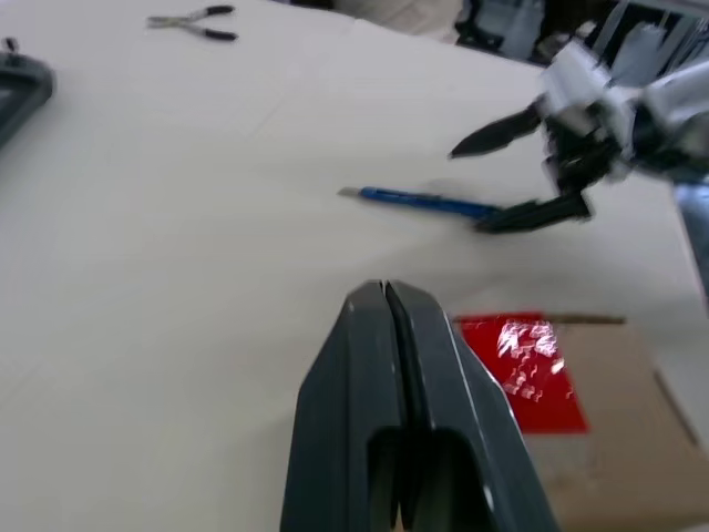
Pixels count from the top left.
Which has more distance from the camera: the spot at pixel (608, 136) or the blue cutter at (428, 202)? blue cutter at (428, 202)
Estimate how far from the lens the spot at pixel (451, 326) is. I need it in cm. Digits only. 7.2
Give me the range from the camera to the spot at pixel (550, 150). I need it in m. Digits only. 0.310
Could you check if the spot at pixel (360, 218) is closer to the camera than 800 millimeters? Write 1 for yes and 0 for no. 1
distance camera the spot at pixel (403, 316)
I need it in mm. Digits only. 74
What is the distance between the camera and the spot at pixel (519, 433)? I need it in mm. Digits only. 60
